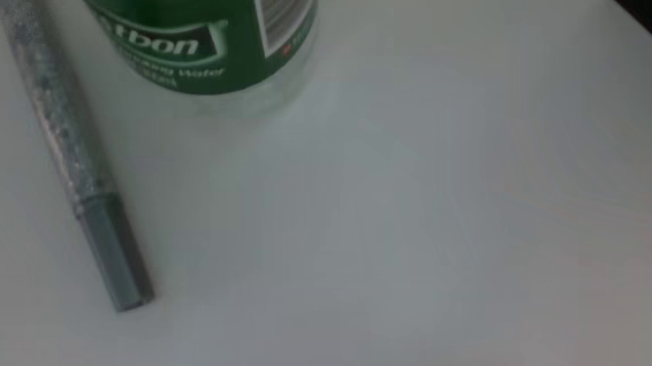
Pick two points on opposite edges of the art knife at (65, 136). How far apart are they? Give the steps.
Real size ≈ 1.4 cm
Edge pixels: (47, 144), (94, 126)
Apparent size = √((94 − 47)² + (144 − 126)²) = 50 px
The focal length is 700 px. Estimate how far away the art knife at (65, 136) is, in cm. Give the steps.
Depth = focal length × real size ÷ apparent size = 700 × 1.4 ÷ 50 = 19.6 cm
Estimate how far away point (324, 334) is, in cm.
19.7
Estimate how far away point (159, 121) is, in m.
0.21
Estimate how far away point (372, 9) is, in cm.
20.8
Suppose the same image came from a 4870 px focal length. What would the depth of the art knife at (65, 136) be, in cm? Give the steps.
Depth = focal length × real size ÷ apparent size = 4870 × 1.4 ÷ 50 = 136.4 cm
